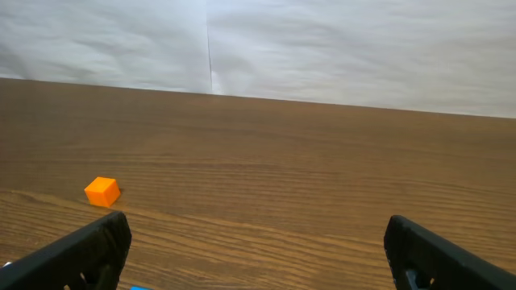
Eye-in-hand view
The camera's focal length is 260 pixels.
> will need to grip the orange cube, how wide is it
about 4 centimetres
